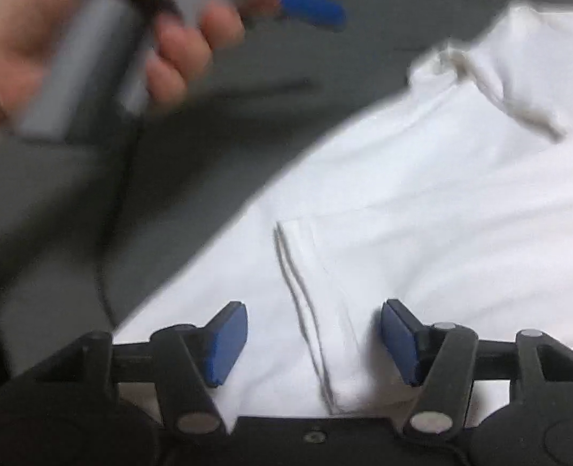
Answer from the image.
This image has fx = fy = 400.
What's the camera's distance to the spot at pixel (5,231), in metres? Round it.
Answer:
0.27 metres
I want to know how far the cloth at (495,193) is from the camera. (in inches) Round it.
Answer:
8 inches
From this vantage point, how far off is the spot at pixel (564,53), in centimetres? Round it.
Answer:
29 centimetres
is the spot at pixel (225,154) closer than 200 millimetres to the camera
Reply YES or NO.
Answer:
NO
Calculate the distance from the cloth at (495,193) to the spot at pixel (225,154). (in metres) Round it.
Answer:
0.18 metres
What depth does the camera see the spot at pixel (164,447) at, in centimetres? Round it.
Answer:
5 centimetres
